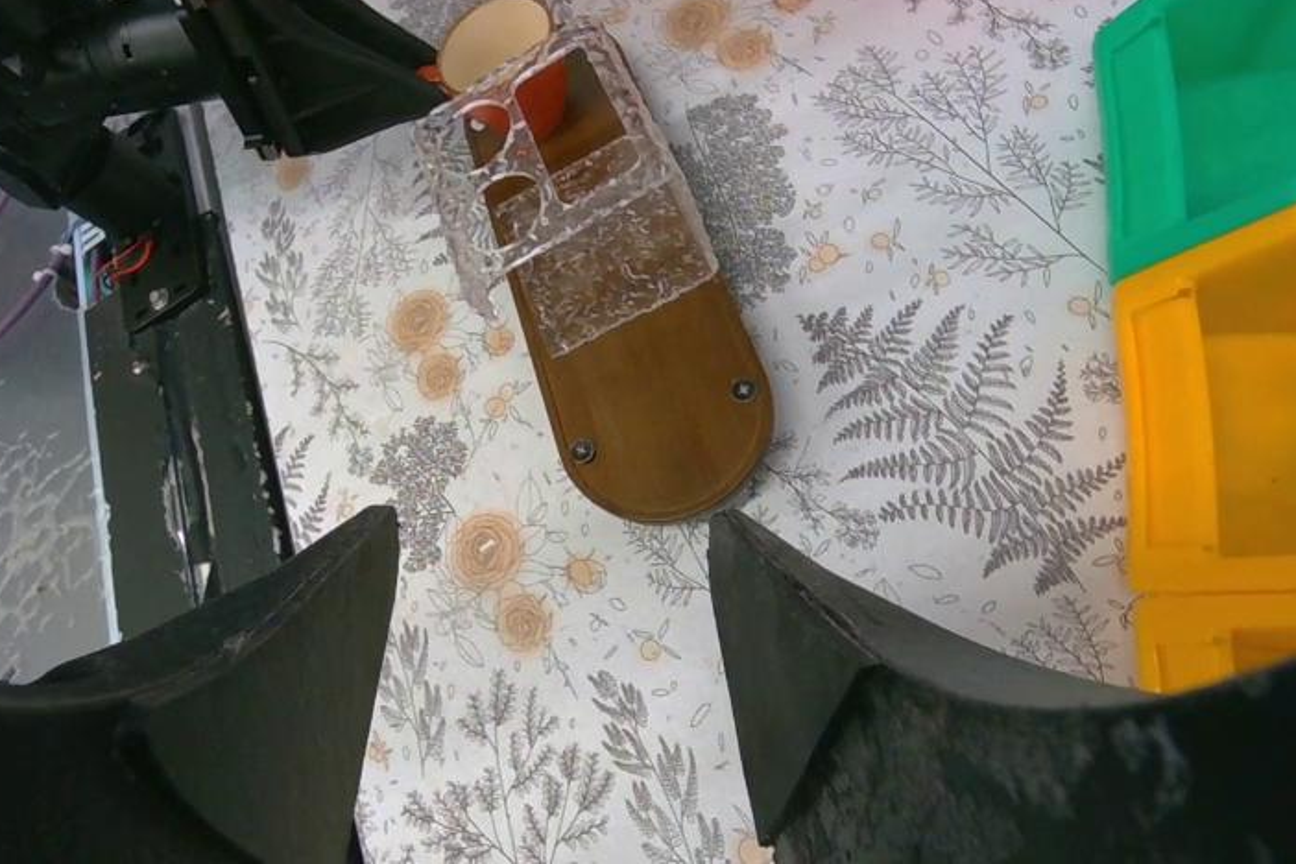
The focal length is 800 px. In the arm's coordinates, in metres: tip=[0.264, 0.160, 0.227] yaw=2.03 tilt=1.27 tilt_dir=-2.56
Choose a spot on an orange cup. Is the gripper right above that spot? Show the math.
Orange cup: at (506, 23)
Going straight down, the gripper lands at: (747, 645)
Gap right in the image ≈ -0.081 m
Gap up in the image ≈ 0.302 m
Image right, in the arm's axes = (cos(yaw), sin(yaw)) = (cos(2.03), sin(2.03)) = (-0.443, 0.896)
Image up, in the arm's axes = (-sin(yaw), cos(yaw)) = (-0.896, -0.443)
Move = gap right × image right + gap up × image up = -0.081 × (-0.443, 0.896) + 0.302 × (-0.896, -0.443) = (-0.235, -0.206) m
New position = tip + move = (0.264, 0.160) + (-0.235, -0.206) = (0.029, -0.046) m
Distance to move = √((-0.235)² + (-0.206)²) = 0.313 m
Lined up (within 0.02 m)? 0.313 ≥ 0.02, so no
